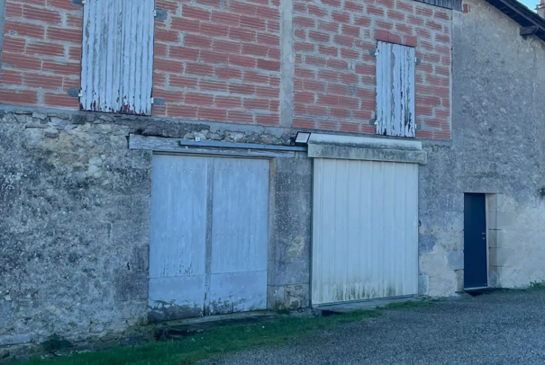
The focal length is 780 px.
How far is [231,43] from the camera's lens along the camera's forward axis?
10515 millimetres

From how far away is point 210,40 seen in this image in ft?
33.9

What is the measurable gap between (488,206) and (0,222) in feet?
27.4

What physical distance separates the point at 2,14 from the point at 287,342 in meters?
4.86

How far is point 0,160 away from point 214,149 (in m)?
2.67

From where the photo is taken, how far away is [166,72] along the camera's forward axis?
9.96 metres

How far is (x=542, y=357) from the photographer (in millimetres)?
7815

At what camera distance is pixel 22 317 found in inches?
351

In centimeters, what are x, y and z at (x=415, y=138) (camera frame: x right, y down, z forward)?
(231, -70, 1245)

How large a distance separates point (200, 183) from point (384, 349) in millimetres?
3311

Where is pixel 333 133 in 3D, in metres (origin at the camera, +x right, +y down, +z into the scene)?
(0.90, -0.72, 11.48)

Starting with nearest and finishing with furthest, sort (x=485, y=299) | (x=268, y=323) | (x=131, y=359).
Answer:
(x=131, y=359) < (x=268, y=323) < (x=485, y=299)

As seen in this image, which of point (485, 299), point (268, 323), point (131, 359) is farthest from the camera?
point (485, 299)

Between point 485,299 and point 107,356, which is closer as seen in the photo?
point 107,356

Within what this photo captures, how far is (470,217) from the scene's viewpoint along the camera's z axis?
13514mm

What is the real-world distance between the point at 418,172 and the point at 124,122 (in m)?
5.03

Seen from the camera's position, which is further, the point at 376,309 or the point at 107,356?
the point at 376,309

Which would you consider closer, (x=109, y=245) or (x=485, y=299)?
(x=109, y=245)

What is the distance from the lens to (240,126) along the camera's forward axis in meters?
10.6

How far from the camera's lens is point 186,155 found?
33.5ft

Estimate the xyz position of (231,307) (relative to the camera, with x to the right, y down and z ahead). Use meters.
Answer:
(-0.53, 1.64, 10.58)

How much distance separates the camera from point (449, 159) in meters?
12.9

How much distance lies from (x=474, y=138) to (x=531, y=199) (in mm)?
1923
